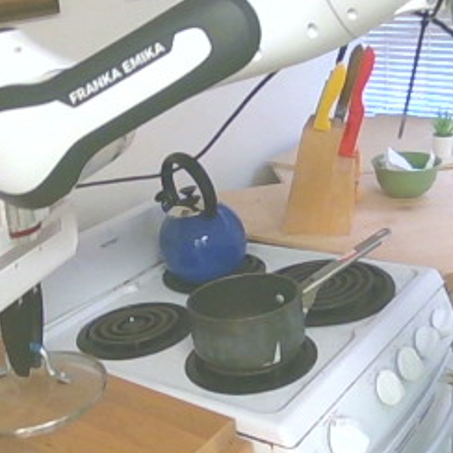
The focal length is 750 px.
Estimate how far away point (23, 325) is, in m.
0.774
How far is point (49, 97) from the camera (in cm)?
56.2
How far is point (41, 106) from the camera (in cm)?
56.3
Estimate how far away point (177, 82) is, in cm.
55.0
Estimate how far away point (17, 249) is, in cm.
74.2
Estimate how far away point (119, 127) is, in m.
0.565
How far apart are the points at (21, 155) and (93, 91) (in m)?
0.075
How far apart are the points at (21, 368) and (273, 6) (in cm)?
47.2
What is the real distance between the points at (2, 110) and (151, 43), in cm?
12.7
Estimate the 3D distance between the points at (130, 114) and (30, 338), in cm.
33.1
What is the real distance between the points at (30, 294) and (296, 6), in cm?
41.4
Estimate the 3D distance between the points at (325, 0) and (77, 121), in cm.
20.6
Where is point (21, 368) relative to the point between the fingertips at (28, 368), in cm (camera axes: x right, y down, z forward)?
-0.5, -0.2, -1.1
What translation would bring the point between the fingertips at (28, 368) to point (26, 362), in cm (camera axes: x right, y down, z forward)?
0.3, -0.8, -1.8
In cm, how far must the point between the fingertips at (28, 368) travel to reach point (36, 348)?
2.7
